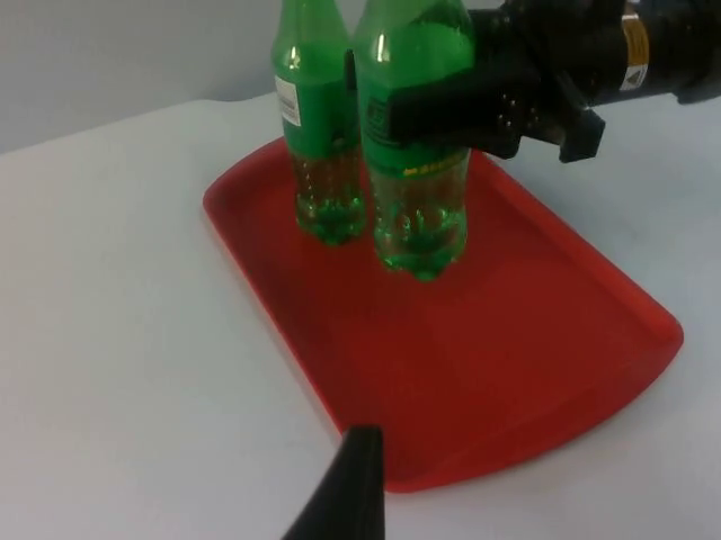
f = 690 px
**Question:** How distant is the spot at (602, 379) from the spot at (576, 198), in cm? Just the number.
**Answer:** 20.4

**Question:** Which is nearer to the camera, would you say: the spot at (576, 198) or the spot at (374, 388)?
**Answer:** spot at (374, 388)

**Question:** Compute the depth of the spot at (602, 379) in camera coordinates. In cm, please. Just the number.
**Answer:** 48.8

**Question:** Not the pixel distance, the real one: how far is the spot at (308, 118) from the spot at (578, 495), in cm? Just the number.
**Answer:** 30.8

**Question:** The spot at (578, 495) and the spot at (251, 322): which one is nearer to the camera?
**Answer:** spot at (578, 495)

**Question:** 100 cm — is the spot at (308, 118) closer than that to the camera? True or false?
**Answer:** true

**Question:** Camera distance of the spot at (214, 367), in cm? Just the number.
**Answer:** 50.7

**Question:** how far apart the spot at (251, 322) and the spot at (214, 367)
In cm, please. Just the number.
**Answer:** 4.8

